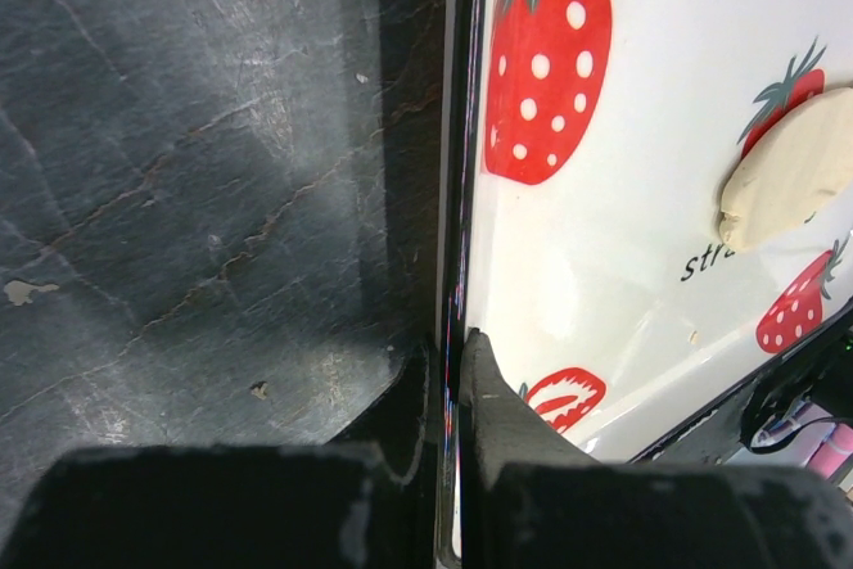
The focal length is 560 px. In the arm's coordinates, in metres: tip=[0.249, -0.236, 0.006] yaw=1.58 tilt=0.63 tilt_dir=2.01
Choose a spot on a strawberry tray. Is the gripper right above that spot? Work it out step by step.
Strawberry tray: at (651, 61)
Where the gripper would land: (442, 333)
Gap right in the picture ≈ 0.062 m
Gap up in the picture ≈ 0.064 m
Picture right, in the arm's axes = (cos(yaw), sin(yaw)) = (cos(1.58), sin(1.58)) = (-0.009, 1.000)
Picture up, in the arm's axes = (-sin(yaw), cos(yaw)) = (-1.000, -0.009)
Move = gap right × picture right + gap up × picture up = 0.062 × (-0.009, 1.000) + 0.064 × (-1.000, -0.009) = (-0.065, 0.061) m
Target = tip + move = (0.249, -0.236) + (-0.065, 0.061) = (0.184, -0.175) m
Distance to move = √((-0.065)² + 0.061²) = 0.089 m
Lined up (within 0.02 m)? 0.089 ≥ 0.02, so no
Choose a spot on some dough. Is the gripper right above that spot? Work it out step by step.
Dough: at (803, 163)
Where the gripper would land: (442, 333)
Gap right in the picture ≈ 0.167 m
Gap up in the picture ≈ 0.010 m
Picture right, in the arm's axes = (cos(yaw), sin(yaw)) = (cos(1.58), sin(1.58)) = (-0.009, 1.000)
Picture up, in the arm's axes = (-sin(yaw), cos(yaw)) = (-1.000, -0.009)
Move = gap right × picture right + gap up × picture up = 0.167 × (-0.009, 1.000) + 0.010 × (-1.000, -0.009) = (-0.012, 0.167) m
Target = tip + move = (0.249, -0.236) + (-0.012, 0.167) = (0.237, -0.069) m
Distance to move = √((-0.012)² + 0.167²) = 0.167 m
Lined up (within 0.02 m)? 0.167 ≥ 0.02, so no
